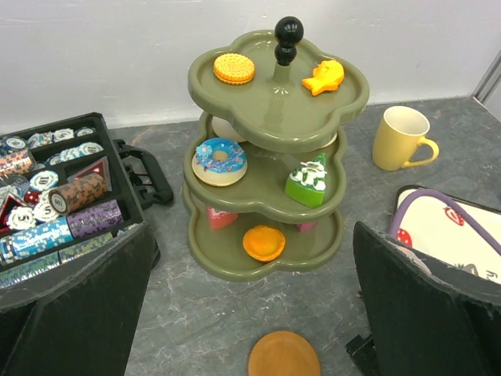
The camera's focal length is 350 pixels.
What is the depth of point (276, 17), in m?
0.624
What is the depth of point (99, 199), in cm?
51.2
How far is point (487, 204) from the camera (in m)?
0.628
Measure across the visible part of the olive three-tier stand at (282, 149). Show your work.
Physical span ≈ 21.2 cm
Edges: (190, 145), (344, 152)
Span in pixels = √((344 - 190)² + (152 - 145)²) = 154 px
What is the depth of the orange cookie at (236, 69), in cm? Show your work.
Physical span ≈ 4.6 cm
Edges: (214, 69), (254, 69)
Span in pixels = 254 - 214 = 40 px
Distance = focal length × physical span / span in pixels = 350 × 4.6 / 40 = 40.2 cm
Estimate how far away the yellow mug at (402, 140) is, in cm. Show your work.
Physical span ≈ 11.2 cm
Edges: (396, 106), (408, 166)
Span in pixels = √((408 - 396)² + (166 - 106)²) = 61 px
Distance = focal length × physical span / span in pixels = 350 × 11.2 / 61 = 64.3 cm
